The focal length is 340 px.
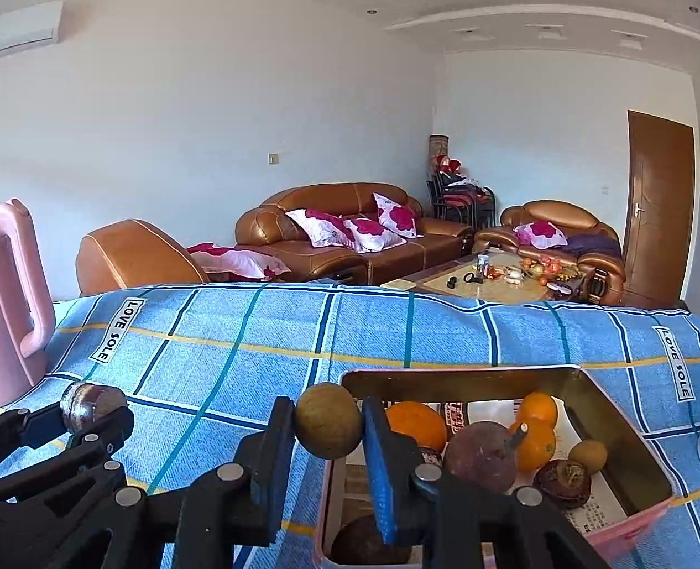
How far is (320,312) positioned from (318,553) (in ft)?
0.77

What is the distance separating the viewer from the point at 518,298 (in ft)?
4.65

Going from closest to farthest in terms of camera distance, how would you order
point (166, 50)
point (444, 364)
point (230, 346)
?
point (444, 364) < point (230, 346) < point (166, 50)

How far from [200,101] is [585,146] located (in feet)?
12.74

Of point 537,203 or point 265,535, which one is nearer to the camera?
point 265,535

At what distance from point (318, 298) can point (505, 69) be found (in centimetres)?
454.4

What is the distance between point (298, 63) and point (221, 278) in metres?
2.29

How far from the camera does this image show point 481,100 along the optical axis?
3664 millimetres

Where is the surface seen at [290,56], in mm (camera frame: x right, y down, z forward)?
(-471, -2027, 2466)

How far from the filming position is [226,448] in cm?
20.9

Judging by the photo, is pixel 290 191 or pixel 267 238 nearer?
pixel 267 238

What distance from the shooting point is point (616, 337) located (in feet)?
0.87

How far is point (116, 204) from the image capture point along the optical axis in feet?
5.81

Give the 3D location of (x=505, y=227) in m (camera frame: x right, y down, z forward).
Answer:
(1.662, -0.634, 3.335)

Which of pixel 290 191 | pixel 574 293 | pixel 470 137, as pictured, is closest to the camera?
pixel 574 293

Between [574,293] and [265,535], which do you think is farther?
[574,293]

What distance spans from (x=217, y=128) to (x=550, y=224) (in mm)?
3121

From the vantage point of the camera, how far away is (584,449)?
0.17m

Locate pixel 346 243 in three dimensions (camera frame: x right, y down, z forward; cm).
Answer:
(-2.3, -28.1, 229.5)

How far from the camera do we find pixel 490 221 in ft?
12.53

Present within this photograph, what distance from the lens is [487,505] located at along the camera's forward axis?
0.06 metres

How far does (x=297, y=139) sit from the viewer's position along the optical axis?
272.6cm

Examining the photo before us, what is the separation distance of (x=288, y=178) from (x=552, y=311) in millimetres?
2711
